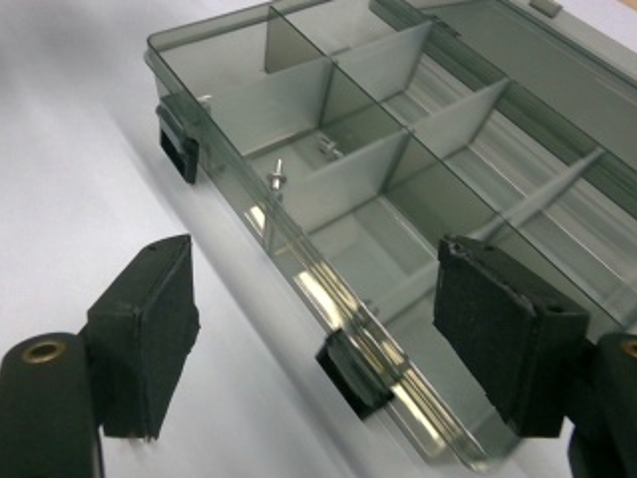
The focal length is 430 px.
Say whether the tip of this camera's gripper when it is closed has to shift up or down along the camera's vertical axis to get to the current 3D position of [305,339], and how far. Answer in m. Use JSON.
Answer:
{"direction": "down", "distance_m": 0.032}

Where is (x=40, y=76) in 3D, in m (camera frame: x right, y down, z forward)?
(-0.146, -0.086, 0.214)

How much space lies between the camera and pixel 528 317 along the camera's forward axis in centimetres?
7.1

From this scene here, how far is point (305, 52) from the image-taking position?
19.8cm

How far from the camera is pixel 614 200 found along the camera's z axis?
186mm

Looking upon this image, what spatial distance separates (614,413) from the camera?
2.27 inches

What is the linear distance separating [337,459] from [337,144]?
13.7 cm

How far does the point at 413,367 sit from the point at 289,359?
0.176 ft

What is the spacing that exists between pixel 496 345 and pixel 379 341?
5.0cm

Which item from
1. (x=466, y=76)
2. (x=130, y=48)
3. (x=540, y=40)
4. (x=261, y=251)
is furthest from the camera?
(x=540, y=40)

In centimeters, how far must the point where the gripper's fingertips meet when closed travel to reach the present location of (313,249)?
2.2

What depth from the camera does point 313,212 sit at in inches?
6.81

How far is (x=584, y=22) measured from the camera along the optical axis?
30.3 centimetres

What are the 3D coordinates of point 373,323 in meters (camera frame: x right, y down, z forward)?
(0.015, 0.024, 0.125)

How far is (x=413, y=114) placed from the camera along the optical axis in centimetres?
23.9

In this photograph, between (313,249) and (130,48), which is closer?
(313,249)

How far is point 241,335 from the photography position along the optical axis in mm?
160

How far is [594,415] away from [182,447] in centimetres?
11.8

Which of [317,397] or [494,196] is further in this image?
[494,196]

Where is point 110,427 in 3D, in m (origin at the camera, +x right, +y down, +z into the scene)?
(-0.033, 0.030, 0.065)

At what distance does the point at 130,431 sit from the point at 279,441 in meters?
0.087

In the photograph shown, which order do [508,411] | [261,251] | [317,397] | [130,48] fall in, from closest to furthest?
1. [508,411]
2. [317,397]
3. [261,251]
4. [130,48]

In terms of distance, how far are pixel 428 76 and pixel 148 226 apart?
6.39 inches

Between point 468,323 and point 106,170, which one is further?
point 106,170

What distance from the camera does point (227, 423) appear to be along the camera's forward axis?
0.469 feet

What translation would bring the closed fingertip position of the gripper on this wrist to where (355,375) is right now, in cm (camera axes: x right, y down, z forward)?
(1.2, 3.5, 1.9)

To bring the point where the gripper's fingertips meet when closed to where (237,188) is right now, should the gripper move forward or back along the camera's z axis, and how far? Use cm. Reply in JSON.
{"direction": "forward", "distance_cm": 5.3}
